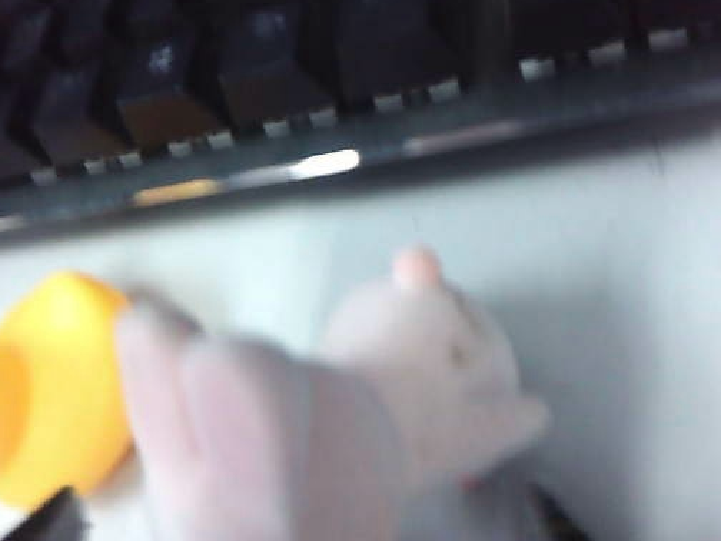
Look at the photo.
Estimate the camera's range to point (35, 274).
(1) 9.7 centimetres
(2) 34.9 centimetres
(3) 18.4 centimetres
(4) 66.1 centimetres
Answer: (3) 18.4 centimetres
Estimate the camera's range to point (241, 78).
(1) 11.2 centimetres
(2) 22.6 centimetres
Answer: (1) 11.2 centimetres
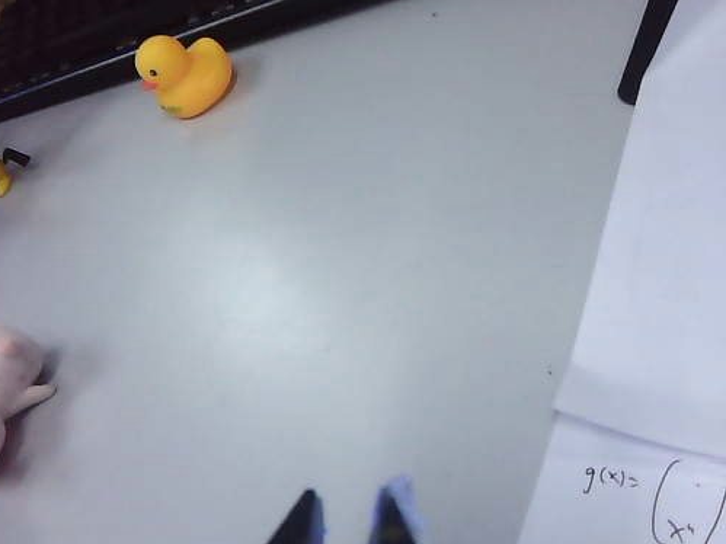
Estimate the camera's range to point (211, 259).
(1) 57.9 centimetres
(2) 218.7 centimetres
(3) 112.5 centimetres
(4) 29.8 centimetres
Answer: (4) 29.8 centimetres
Estimate the camera's range to point (525, 517).
(1) 4.7 centimetres
(2) 9.2 centimetres
(3) 17.9 centimetres
(4) 34.7 centimetres
Answer: (3) 17.9 centimetres
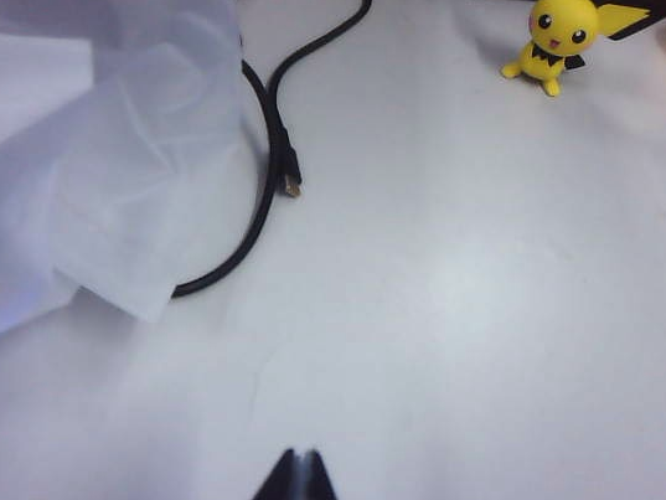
Estimate the camera's range to point (175, 216).
(1) 21.7 centimetres
(2) 45.2 centimetres
Answer: (1) 21.7 centimetres
Estimate the camera's range to point (236, 264).
(1) 10.0 centimetres
(2) 20.8 centimetres
Answer: (2) 20.8 centimetres
